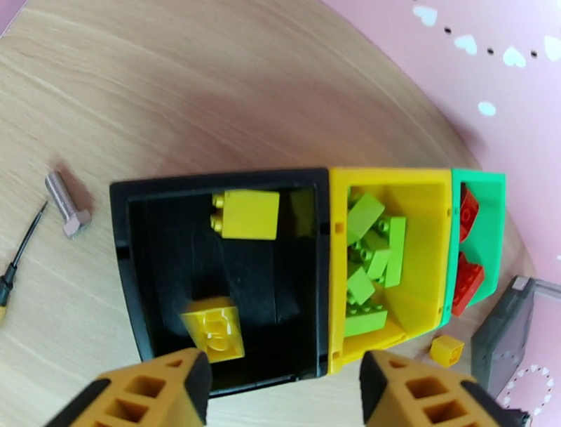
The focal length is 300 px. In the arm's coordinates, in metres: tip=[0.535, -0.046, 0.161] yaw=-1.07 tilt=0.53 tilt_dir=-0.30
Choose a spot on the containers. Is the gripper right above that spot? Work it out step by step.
Containers: at (336, 281)
Going straight down, the gripper lands at: (209, 259)
Offset right in the picture ≈ 0.063 m
Offset up in the picture ≈ 0.001 m
Picture right, in the arm's axes = (cos(yaw), sin(yaw)) = (cos(-1.07), sin(-1.07)) = (0.480, -0.877)
Picture up, in the arm's axes = (-sin(yaw), cos(yaw)) = (0.877, 0.480)
Move = offset right · picture right + offset up · picture up = 0.063 · (0.480, -0.877) + 0.001 · (0.877, 0.480) = (0.031, -0.055) m
Target = tip + move = (0.535, -0.046) + (0.031, -0.055) = (0.566, -0.101) m
Length of the move = √(0.031² + (-0.055)²) = 0.063 m
Lined up (within 0.02 m)? 0.063 ≥ 0.02, so no
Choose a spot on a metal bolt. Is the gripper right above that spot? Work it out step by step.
Metal bolt: at (66, 207)
Going straight down, the gripper lands at: (209, 259)
Offset right in the picture ≈ -0.110 m
Offset up in the picture ≈ 0.047 m
Picture right, in the arm's axes = (cos(yaw), sin(yaw)) = (cos(-1.07), sin(-1.07)) = (0.480, -0.877)
Picture up, in the arm's axes = (-sin(yaw), cos(yaw)) = (0.877, 0.480)
Move = offset right · picture right + offset up · picture up = -0.110 · (0.480, -0.877) + 0.047 · (0.877, 0.480) = (-0.012, 0.119) m
Target = tip + move = (0.535, -0.046) + (-0.012, 0.119) = (0.523, 0.073) m
Length of the move = √((-0.012)² + 0.119²) = 0.120 m
Lined up (within 0.02 m)? 0.120 ≥ 0.02, so no
